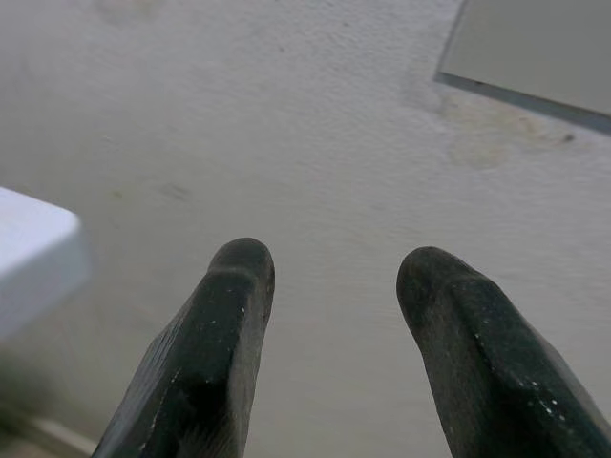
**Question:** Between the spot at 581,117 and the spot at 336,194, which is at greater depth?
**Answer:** The spot at 336,194

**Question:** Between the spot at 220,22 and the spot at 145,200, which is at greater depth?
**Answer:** The spot at 145,200

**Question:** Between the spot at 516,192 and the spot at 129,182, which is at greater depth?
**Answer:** The spot at 129,182

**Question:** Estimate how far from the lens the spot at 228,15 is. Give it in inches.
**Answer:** About 10.5 inches

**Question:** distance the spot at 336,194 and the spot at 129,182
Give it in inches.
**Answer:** About 7.9 inches

